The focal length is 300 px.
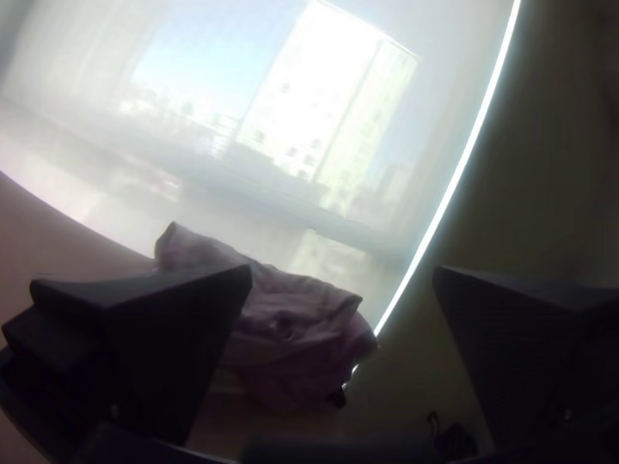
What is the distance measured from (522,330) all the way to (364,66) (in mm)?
676

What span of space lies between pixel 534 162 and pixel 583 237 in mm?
618

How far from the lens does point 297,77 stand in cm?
58.0

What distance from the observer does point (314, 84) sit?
0.59 m

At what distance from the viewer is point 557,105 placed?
697mm

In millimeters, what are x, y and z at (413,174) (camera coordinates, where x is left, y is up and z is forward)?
(-260, 144, 703)

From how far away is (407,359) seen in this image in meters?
0.92

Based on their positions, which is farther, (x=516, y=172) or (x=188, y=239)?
(x=516, y=172)

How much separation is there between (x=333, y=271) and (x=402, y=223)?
0.22 m

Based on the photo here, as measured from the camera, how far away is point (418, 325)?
0.87 m

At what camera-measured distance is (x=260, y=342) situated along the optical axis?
32.3 cm

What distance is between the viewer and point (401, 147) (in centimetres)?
67.4

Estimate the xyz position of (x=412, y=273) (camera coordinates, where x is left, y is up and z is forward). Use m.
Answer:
(-0.286, -0.122, 0.794)

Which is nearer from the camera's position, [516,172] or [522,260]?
[516,172]

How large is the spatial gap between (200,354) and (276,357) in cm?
27.7

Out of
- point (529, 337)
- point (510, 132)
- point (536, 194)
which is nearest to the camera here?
point (529, 337)

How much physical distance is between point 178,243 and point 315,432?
1.023ft

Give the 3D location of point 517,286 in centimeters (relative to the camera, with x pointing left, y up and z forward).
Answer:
(-5.5, -1.7, 6.4)

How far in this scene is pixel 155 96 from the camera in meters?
0.53

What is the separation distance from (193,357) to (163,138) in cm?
61.5

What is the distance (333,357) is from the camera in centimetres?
36.2

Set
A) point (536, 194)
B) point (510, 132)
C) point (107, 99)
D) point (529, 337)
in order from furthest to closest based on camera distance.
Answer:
point (536, 194) > point (510, 132) > point (107, 99) > point (529, 337)
